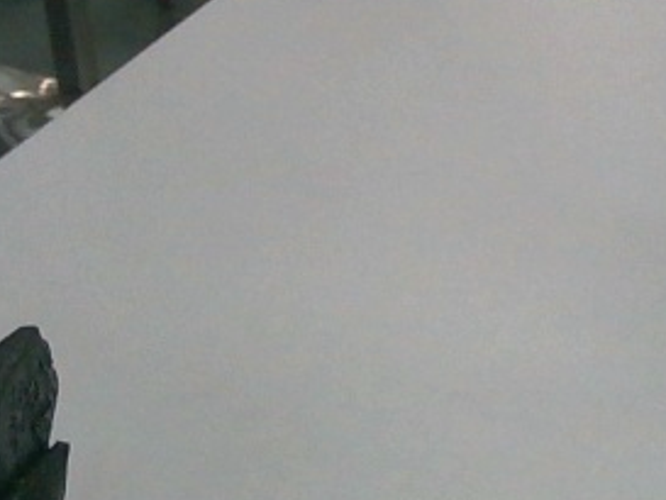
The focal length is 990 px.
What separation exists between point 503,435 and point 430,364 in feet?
0.18

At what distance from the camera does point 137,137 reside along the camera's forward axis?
66.1 cm

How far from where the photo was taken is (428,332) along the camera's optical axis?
0.49 m

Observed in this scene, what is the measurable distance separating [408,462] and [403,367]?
0.06 m

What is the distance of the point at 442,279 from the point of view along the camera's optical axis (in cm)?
52.9

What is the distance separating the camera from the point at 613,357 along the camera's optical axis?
0.47 m

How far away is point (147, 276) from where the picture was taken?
0.54 metres

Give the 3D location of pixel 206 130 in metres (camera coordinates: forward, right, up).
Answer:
(0.665, -0.085, 0.082)

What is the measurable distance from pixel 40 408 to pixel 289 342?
39.4 centimetres

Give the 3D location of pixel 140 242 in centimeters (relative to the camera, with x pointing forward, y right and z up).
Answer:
(56.1, -10.7, 0.5)

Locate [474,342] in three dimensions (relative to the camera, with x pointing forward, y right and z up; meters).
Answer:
(0.486, 0.069, -0.044)

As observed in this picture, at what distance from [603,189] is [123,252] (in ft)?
0.94

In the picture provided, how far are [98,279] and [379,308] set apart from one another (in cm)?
15.1

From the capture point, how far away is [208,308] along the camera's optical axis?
1.682 ft

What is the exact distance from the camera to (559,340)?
0.48 meters

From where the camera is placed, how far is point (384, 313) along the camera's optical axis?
0.51m

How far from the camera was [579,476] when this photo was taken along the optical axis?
0.42 metres
